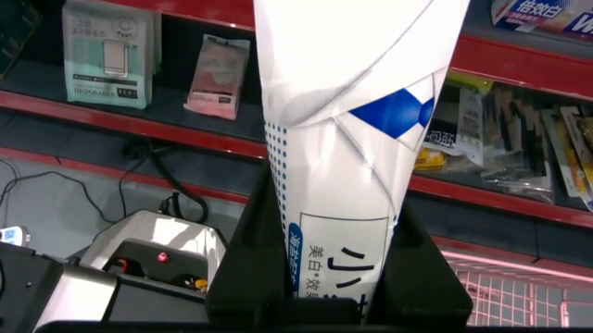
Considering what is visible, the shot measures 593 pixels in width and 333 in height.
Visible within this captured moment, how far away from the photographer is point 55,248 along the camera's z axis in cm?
111.2

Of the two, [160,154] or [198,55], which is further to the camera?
[160,154]

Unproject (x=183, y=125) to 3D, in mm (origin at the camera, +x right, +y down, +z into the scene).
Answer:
(-265, -103, 723)

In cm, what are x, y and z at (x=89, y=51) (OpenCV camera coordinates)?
(-47.0, -26.9, 68.7)

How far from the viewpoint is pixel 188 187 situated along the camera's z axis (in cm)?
112.8

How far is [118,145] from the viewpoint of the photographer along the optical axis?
112.1cm

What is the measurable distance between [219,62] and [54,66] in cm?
42.3

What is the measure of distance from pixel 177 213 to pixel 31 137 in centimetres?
63.6

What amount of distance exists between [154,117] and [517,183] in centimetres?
87.2

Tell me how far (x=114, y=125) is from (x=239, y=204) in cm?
54.4

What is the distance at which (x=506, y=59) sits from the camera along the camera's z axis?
0.318 m

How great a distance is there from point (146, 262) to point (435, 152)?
0.834 metres

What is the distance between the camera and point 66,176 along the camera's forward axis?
3.873ft

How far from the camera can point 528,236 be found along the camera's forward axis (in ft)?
3.674

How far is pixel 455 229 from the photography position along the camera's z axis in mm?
1117

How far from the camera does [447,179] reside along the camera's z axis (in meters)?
0.695

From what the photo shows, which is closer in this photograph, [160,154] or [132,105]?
[132,105]

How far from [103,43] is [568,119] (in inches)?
44.80

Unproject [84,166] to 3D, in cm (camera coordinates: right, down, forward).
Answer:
(-78.8, -0.5, 112.9)

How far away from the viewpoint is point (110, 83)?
0.707 metres
